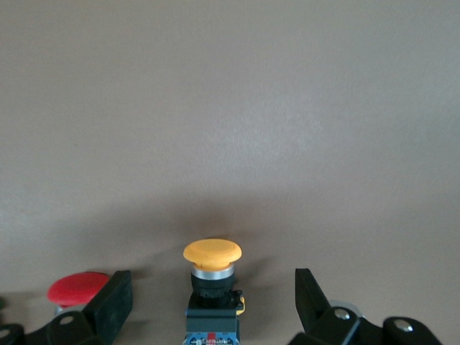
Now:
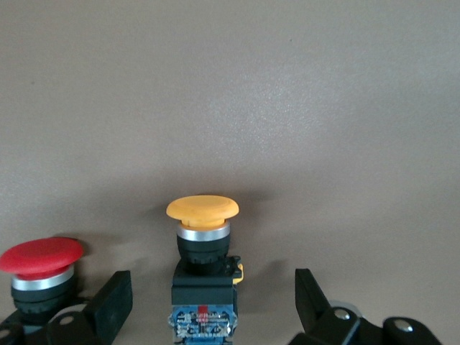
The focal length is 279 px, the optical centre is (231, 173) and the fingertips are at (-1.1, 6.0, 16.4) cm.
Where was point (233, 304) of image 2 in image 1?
[236, 332]
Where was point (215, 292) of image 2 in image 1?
[221, 322]
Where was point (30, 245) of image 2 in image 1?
[69, 279]
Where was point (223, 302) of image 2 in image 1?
[228, 331]
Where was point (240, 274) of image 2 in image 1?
[242, 307]
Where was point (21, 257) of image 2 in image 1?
[62, 290]
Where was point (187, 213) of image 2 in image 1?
[200, 257]
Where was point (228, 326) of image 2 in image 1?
out of view
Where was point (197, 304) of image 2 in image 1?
[206, 331]
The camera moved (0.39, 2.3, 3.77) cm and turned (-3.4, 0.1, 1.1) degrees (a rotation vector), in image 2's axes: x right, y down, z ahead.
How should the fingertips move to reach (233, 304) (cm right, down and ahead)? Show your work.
Match in image 1: (236, 332)
Lens distortion: small
Without the rotation = (236, 332) rotated by (3.4, -0.1, -1.1) degrees = (238, 311)
Parallax in y = 311 - 304 = 7 px, too small to triangulate
Estimated depth ≈ 15.2 cm
Right of the camera = (x - centre x) * depth / focal length = (233 - 231) * 15.2 / 279 = 0.1 cm
Down from the camera = (y - centre y) * depth / focal length = (304 - 173) * 15.2 / 279 = 7.1 cm
From the fingertips = (right, down, depth) - fingertips = (0.1, 7.1, 15.2) - (-1.1, 6.0, 16.4) = (1.2, 1.1, -1.2) cm
Would closing now pinch that exact spot? maybe
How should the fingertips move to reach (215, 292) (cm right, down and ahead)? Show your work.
Match in image 1: (221, 322)
Lens distortion: small
Without the rotation = (221, 322) rotated by (3.4, -0.1, -1.1) degrees = (223, 302)
Parallax in y = 302 - 292 = 10 px
Pixels from centre = 302 - 173 = 129 px
Depth = (focal length * move down - pixels from centre * move ahead) / parallax = (279 * 2.3 - 129 * 3.77) / 10 = (641.7 - 486.33) / 10 = 155.37 / 10 = 15.5 cm
Right of the camera = (x - centre x) * depth / focal length = (215 - 231) * 15.5 / 279 = -0.9 cm
Down from the camera = (y - centre y) * depth / focal length = (292 - 173) * 15.5 / 279 = 6.6 cm
From the fingertips = (right, down, depth) - fingertips = (-0.9, 6.6, 15.5) - (-1.1, 6.0, 16.4) = (0.2, 0.6, -0.9) cm
Would closing now pinch that exact spot? yes
